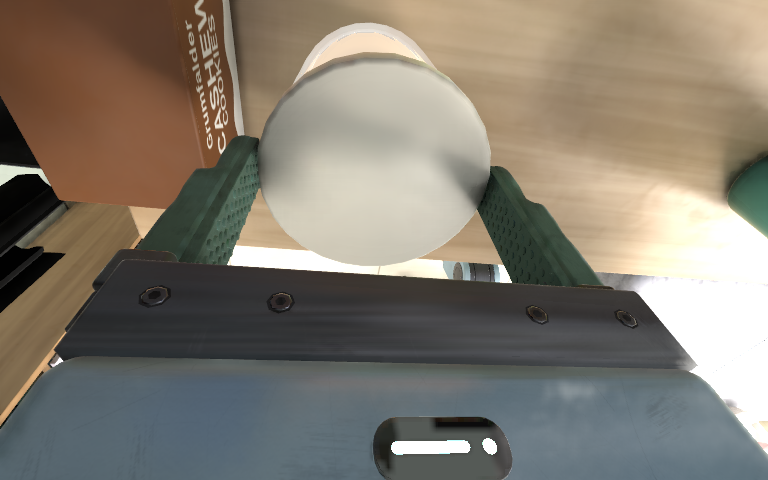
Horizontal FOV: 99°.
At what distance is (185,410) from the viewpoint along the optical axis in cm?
4.3

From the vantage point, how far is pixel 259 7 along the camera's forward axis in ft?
0.623

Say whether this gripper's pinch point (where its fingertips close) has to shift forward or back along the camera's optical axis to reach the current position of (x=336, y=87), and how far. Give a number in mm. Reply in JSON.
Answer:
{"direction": "back", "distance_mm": 34}

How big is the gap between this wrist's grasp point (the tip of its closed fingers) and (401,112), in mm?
33

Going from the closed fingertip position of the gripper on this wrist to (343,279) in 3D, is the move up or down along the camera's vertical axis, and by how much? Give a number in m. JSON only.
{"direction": "down", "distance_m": 0.039}

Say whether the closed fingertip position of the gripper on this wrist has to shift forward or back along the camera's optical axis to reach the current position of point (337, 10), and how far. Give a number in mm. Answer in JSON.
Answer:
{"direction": "forward", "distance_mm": 44}

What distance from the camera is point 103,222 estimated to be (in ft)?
3.185

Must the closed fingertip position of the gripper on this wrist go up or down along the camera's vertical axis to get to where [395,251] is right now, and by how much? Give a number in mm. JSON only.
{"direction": "down", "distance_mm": 37}

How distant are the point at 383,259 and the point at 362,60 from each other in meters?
0.093

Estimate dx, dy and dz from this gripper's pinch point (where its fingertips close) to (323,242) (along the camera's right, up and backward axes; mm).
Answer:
(-26, -32, -12)

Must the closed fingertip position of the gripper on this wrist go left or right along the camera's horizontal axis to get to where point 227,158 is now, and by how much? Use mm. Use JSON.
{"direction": "left", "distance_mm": 52}

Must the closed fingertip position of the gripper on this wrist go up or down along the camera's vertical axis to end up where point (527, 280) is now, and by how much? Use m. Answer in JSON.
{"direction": "down", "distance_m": 0.045}

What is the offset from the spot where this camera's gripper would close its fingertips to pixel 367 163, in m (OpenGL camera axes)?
(-0.003, 0.001, 0.014)

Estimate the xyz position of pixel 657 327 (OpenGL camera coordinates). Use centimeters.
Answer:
(5.8, -1.9, -7.0)

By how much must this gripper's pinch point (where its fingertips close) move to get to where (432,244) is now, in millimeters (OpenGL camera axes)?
(28, -33, -18)

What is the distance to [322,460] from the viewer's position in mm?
41

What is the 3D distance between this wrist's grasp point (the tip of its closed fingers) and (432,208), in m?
0.031

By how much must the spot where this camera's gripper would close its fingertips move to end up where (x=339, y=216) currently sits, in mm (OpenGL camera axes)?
(-17, -20, -3)

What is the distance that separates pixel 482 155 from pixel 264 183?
0.300 feet

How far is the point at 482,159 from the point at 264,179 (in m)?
0.091
